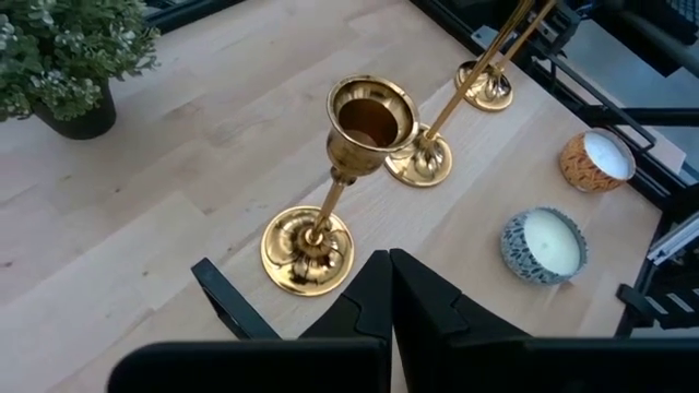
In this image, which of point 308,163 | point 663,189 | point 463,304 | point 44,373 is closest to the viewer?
point 463,304

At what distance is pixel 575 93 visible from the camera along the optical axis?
2.025ft

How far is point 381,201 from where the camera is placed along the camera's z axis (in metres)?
0.295

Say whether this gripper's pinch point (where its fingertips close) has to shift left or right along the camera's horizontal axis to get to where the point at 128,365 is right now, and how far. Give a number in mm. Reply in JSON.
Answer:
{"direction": "left", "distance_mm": 33}

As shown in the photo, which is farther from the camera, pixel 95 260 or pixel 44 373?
pixel 95 260

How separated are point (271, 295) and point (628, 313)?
515 mm

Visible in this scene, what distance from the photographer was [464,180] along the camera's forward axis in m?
0.327

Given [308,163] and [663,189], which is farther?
[663,189]

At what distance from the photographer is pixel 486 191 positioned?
329 millimetres

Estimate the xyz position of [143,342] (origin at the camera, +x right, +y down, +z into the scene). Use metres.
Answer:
(-0.200, 0.137, 0.336)

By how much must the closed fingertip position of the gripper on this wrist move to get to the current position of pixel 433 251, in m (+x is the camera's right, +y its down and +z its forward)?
(0.056, 0.023, 0.178)

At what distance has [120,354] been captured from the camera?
1.075 ft

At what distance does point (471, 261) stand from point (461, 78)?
201mm

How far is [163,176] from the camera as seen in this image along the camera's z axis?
1.339 feet

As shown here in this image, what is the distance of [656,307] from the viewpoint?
69.6 centimetres

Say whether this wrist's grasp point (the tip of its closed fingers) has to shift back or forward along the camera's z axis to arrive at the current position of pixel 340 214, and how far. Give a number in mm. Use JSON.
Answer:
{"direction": "forward", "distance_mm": 171}

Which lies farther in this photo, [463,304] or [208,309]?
[208,309]

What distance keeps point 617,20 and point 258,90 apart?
767mm

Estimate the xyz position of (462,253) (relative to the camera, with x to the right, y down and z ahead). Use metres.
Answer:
(0.092, 0.045, 0.294)

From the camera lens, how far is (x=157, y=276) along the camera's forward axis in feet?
1.190

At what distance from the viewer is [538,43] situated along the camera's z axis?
416 mm

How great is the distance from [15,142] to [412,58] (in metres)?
0.548

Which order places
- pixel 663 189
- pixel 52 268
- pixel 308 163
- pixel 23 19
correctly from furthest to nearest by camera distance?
1. pixel 663 189
2. pixel 308 163
3. pixel 52 268
4. pixel 23 19

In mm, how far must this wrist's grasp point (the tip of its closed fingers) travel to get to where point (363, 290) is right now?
34

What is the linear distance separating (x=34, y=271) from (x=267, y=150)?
0.266m

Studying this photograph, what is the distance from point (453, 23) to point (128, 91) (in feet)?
1.792

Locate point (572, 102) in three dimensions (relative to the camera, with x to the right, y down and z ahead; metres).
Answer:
(0.379, -0.168, 0.602)
